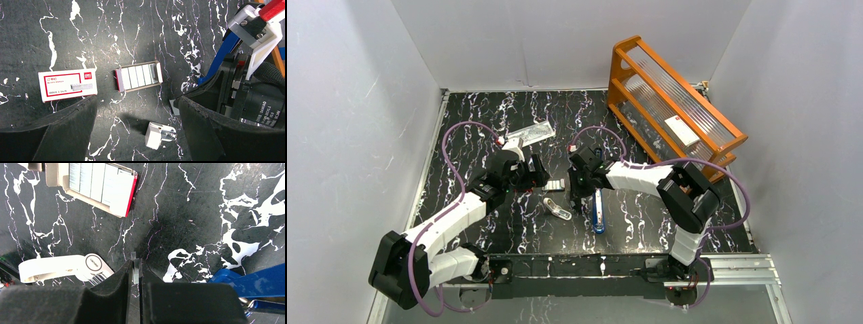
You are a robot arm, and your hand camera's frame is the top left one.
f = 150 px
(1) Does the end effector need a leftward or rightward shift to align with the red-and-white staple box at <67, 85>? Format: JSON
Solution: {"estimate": "left"}
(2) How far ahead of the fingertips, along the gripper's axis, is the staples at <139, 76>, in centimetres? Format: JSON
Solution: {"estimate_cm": 8.2}
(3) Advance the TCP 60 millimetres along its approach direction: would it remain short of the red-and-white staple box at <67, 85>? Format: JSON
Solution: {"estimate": false}
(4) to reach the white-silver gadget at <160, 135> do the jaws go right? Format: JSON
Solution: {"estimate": true}
